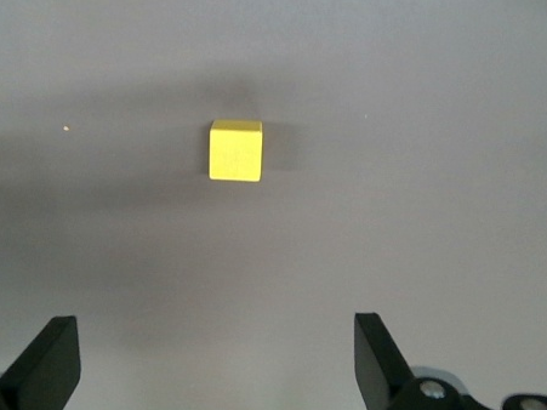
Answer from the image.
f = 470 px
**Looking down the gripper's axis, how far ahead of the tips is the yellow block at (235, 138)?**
11.4 inches.

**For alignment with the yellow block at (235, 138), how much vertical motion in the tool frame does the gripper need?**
Up 1.5 inches.

